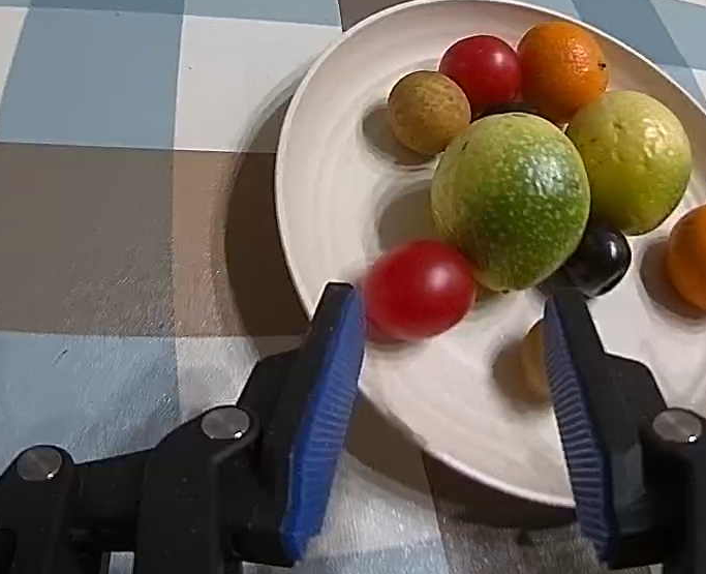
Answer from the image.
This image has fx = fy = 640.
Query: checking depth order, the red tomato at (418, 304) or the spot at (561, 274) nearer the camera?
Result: red tomato at (418, 304)
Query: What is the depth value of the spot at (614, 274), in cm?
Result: 19.4
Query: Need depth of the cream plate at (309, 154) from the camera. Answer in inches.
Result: 7.7
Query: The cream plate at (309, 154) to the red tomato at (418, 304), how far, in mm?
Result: 61
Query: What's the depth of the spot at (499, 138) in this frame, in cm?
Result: 17.3
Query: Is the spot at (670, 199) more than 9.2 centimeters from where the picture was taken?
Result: yes
